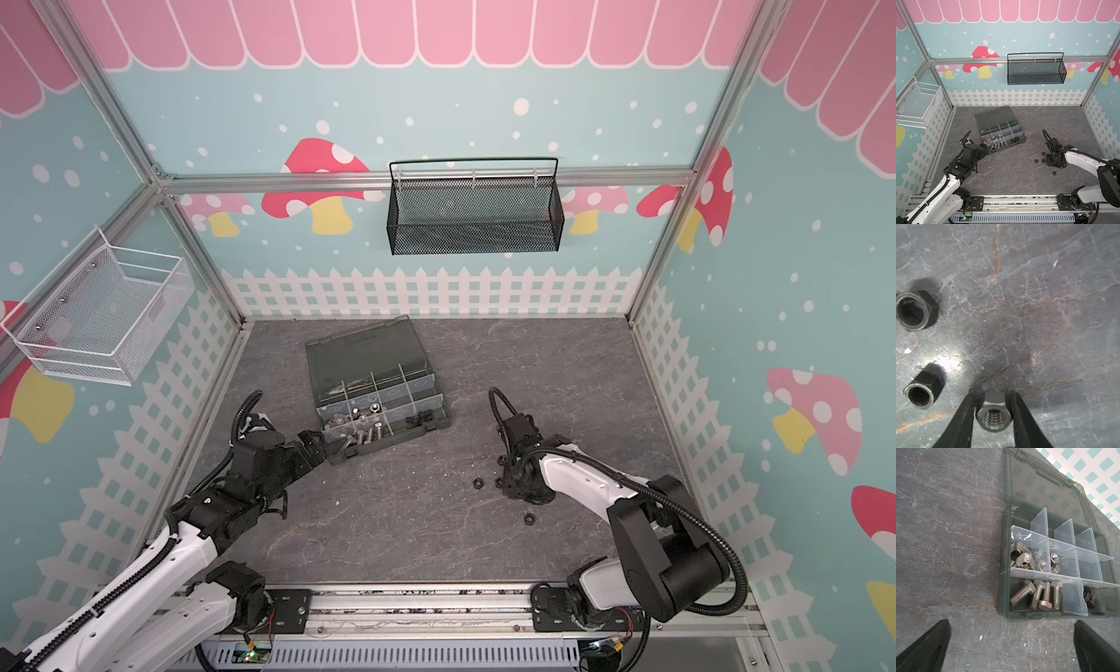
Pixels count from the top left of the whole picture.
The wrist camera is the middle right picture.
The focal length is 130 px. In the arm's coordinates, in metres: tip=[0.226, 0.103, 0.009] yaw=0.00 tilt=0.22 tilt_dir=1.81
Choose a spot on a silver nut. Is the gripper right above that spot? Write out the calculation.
Silver nut: at (994, 415)
Going straight down, the gripper lands at: (991, 403)
Error right in the image ≈ 0.002 m
Error up in the image ≈ -0.010 m
Image right, in the arm's axes = (cos(yaw), sin(yaw)) = (cos(0.00), sin(0.00)) = (1.000, 0.000)
Image up, in the arm's axes = (-sin(yaw), cos(yaw)) = (0.000, 1.000)
Move = error right · image right + error up · image up = 0.002 · (1.000, 0.000) + (-0.010) · (0.000, 1.000) = (0.002, -0.010) m
Goal = tip + move = (0.226, 0.103) + (0.002, -0.010) = (0.228, 0.093) m
Length of the move = √(0.002² + (-0.010)²) = 0.010 m
Lined up (within 0.02 m)? 0.010 < 0.02, so yes
